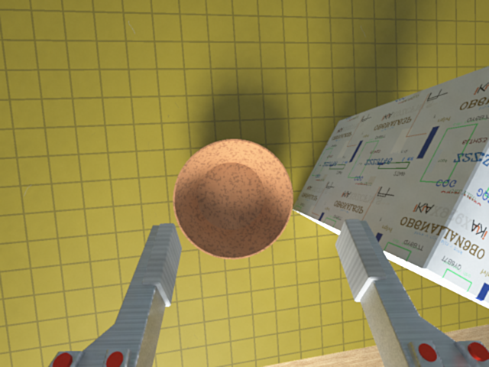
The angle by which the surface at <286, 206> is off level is 63 deg.
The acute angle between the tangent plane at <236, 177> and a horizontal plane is 0 deg.
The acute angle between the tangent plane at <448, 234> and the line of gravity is 89 deg.
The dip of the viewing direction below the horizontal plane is 81 deg.
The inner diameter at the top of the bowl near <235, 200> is 9.9 cm.
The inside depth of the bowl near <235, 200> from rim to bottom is 3.0 cm.
